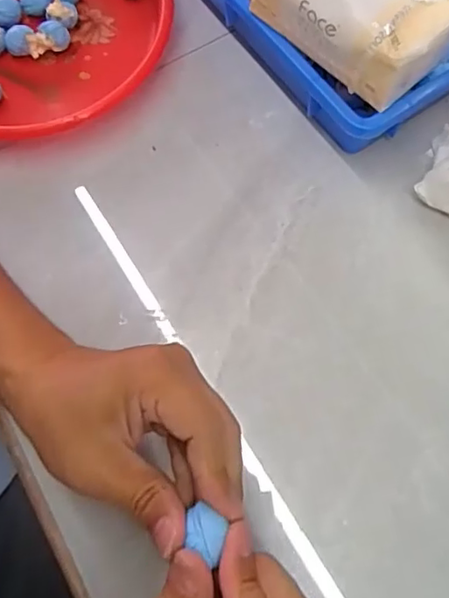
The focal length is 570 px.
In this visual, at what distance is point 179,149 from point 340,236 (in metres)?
0.151

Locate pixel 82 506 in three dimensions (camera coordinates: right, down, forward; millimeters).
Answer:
(-84, 118, 390)

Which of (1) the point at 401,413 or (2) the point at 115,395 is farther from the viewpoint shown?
(1) the point at 401,413

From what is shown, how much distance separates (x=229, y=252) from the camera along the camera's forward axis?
43.2cm

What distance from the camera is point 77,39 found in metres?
0.490

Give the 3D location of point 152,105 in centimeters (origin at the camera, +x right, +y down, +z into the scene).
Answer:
(-6.2, -16.9, 47.1)

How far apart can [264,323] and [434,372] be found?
4.72 inches

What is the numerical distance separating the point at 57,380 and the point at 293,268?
185mm

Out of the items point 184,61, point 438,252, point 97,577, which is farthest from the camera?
point 184,61

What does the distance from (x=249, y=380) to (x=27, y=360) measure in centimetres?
14.5

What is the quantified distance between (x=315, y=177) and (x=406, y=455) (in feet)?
0.687

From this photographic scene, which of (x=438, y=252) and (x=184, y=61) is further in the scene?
(x=184, y=61)

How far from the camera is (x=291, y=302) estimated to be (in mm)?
421

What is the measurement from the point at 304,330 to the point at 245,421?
72 millimetres

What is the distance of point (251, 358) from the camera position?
41.1 cm

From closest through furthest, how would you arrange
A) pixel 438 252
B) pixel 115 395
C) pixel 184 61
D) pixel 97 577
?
1. pixel 115 395
2. pixel 97 577
3. pixel 438 252
4. pixel 184 61

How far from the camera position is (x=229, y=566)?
29.7 cm

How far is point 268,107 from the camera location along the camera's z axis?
1.519 ft

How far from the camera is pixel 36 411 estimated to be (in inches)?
12.97

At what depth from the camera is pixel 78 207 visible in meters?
0.441

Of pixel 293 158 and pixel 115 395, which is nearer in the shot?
pixel 115 395

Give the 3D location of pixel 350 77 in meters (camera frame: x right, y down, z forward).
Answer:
(0.091, -0.160, 0.379)

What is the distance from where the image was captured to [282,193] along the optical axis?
0.445 meters
